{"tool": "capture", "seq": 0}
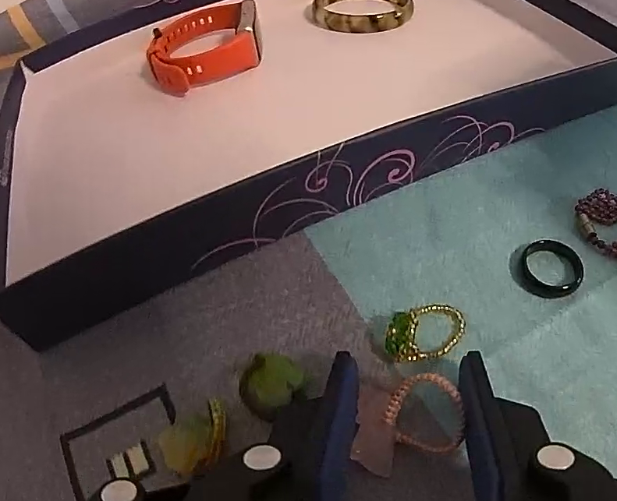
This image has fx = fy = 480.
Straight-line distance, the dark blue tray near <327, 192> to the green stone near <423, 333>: 0.05 m.
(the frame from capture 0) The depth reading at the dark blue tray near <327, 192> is 0.15 m.
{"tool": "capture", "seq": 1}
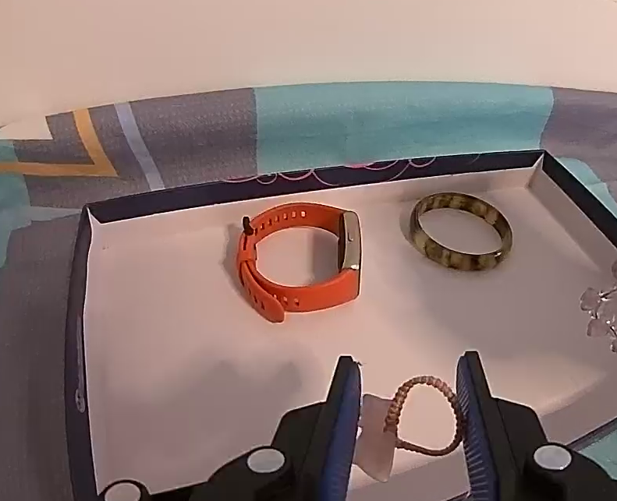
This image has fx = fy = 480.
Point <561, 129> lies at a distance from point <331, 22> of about 0.23 m.
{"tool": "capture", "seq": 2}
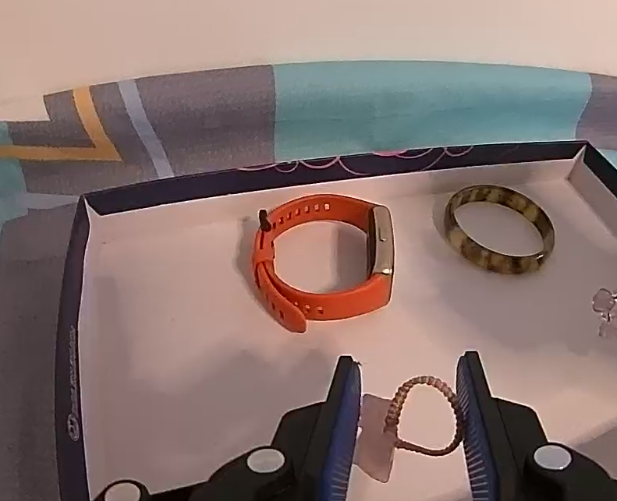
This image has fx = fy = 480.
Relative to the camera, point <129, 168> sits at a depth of 0.28 m.
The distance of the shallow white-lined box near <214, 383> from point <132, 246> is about 0.08 m.
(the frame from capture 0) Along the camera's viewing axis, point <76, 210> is 0.18 m out.
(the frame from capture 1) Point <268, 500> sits 0.07 m from the camera.
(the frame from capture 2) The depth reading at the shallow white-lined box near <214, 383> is 0.18 m.
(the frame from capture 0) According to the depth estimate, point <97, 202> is 0.18 m from the camera.
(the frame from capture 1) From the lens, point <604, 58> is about 0.36 m away.
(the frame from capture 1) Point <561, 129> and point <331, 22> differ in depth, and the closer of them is point <331, 22>.
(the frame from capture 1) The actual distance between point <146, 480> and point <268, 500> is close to 0.11 m.
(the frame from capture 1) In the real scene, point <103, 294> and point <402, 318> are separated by 0.15 m, point to point.
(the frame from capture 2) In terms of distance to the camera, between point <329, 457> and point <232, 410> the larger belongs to point <232, 410>.
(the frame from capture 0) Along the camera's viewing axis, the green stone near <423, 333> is 0.14 m out.
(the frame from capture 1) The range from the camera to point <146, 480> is 0.16 m.
